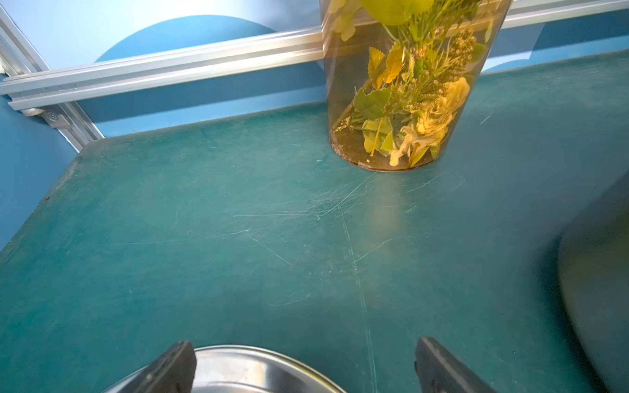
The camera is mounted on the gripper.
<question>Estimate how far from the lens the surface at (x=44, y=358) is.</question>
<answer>Looks like 14.9 cm.</answer>
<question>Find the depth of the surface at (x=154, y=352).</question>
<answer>Maybe 14.7 cm.</answer>
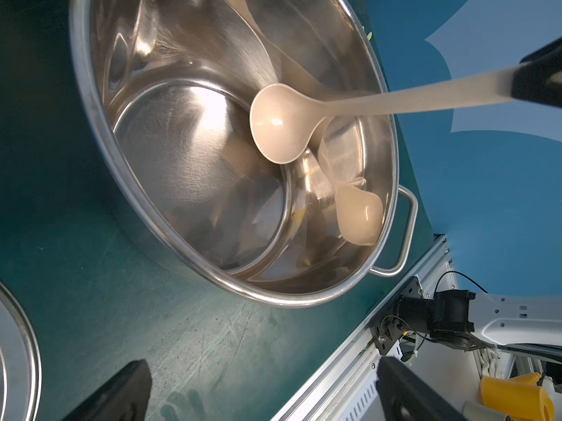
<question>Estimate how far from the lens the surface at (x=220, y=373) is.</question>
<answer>Looks like 27.2 cm.</answer>
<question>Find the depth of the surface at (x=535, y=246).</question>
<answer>Maybe 56.9 cm.</answer>
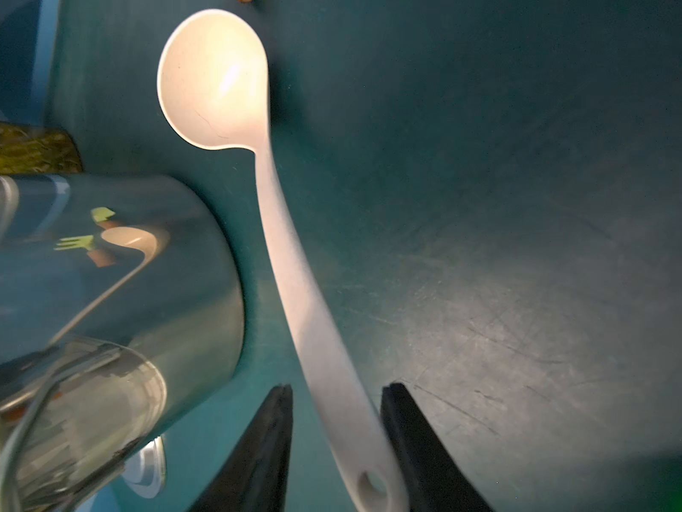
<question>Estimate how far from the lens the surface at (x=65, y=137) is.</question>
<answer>Looks like 40.8 cm.</answer>
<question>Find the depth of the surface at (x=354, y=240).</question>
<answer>Maybe 20.9 cm.</answer>
